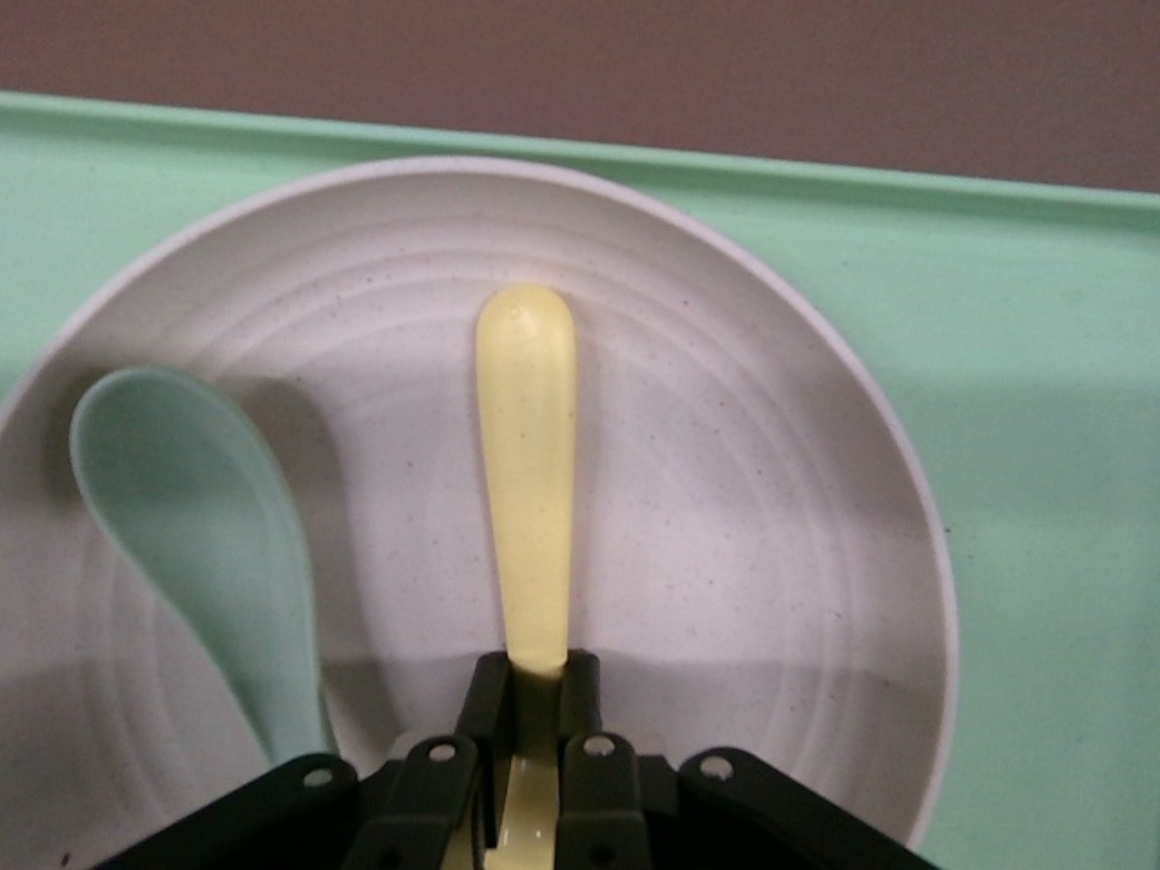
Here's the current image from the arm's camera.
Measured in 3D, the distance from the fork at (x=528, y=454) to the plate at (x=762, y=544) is six centimetres.
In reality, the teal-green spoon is three centimetres wide.
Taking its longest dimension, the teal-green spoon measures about seven centimetres.
